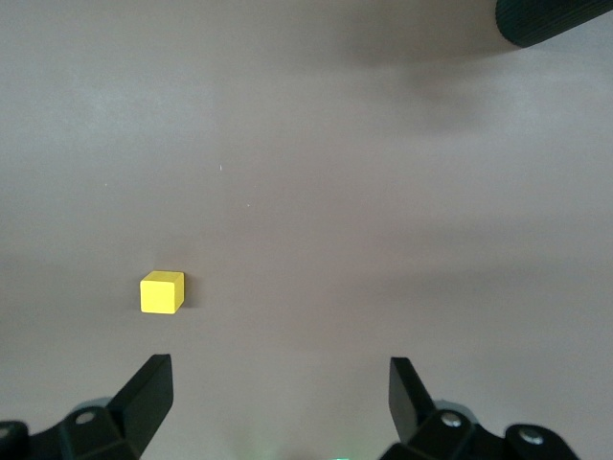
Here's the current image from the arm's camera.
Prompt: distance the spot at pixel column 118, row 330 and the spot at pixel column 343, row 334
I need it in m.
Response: 0.366 m.

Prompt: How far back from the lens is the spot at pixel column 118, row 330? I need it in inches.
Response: 23.5 in.

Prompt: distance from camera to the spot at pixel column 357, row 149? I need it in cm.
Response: 54.9 cm.

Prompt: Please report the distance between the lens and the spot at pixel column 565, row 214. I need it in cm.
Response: 57.5 cm.

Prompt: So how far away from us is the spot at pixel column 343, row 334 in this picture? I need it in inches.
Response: 23.9 in.

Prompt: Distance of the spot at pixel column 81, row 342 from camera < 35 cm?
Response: Nope.

